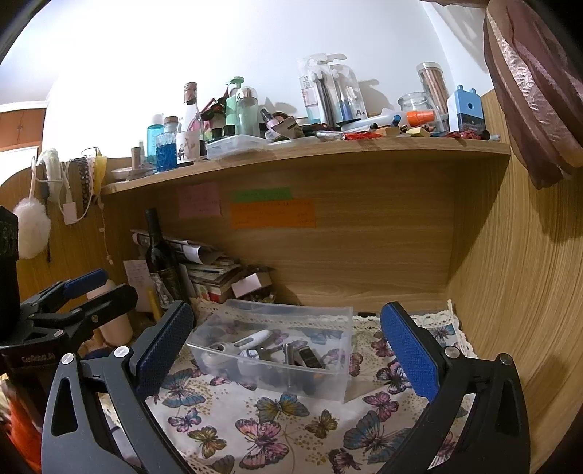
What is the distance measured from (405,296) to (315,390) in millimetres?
327

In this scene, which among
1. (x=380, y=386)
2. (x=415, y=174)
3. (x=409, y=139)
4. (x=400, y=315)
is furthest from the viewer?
(x=415, y=174)

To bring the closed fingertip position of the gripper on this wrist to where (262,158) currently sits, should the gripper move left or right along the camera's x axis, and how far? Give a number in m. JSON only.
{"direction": "left", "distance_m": 0.031}

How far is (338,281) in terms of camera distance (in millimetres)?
516

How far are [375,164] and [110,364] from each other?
19.25 inches

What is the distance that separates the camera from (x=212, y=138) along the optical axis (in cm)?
37.9

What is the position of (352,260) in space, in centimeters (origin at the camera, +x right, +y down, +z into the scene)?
(15.2, 4.1, 49.3)

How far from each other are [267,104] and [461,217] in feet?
1.644

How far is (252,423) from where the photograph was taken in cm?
23.8

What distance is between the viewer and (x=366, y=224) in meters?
0.462

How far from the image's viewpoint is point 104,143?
0.682m

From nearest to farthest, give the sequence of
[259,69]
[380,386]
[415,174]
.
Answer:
[380,386], [415,174], [259,69]

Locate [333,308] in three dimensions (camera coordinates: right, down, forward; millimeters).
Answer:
(90, 124, 401)

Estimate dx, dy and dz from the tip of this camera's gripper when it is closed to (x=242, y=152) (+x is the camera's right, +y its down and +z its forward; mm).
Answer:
(-56, -150, 138)

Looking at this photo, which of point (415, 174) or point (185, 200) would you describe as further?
point (185, 200)

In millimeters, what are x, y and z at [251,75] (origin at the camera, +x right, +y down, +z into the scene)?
(-88, -423, 454)

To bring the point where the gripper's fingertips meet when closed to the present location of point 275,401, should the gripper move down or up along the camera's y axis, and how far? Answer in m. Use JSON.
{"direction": "down", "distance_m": 0.205}

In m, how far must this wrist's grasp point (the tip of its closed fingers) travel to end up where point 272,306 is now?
0.322

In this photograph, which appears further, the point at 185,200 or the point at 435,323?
the point at 185,200

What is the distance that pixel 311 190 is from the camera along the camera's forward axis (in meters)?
0.479

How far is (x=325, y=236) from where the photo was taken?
1.635 feet

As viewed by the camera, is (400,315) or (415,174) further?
(415,174)

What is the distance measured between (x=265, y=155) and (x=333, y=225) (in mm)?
265

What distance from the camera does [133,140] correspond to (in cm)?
62.0

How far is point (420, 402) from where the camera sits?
0.222 metres

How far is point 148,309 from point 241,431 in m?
0.437

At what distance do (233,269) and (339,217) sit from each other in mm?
280
